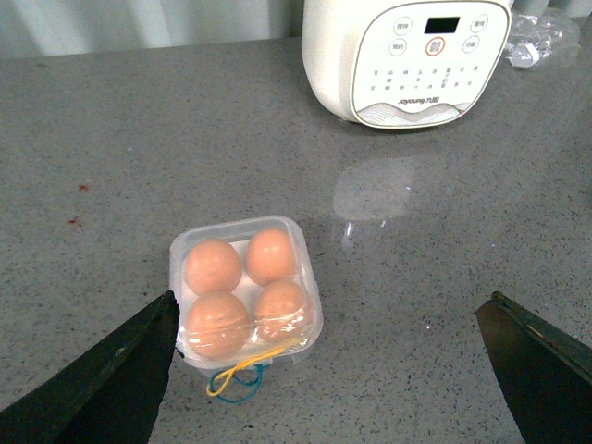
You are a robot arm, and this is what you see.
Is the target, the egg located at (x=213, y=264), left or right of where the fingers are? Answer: Left for the egg located at (x=213, y=264).
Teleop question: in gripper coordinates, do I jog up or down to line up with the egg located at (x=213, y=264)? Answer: Go down.
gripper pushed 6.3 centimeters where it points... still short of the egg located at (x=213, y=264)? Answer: yes
